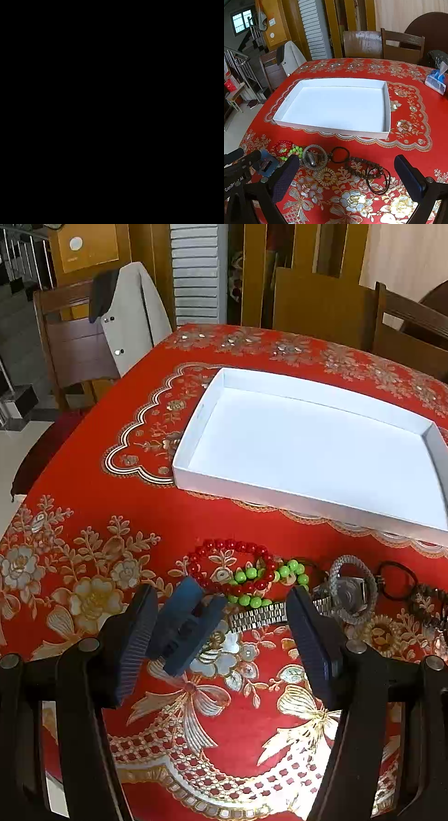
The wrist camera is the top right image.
the point at (x=331, y=201) z-depth	17.2 centimetres
the point at (x=365, y=169) depth from viewpoint	20.7 centimetres
the point at (x=363, y=161) distance from viewpoint	21.9 centimetres
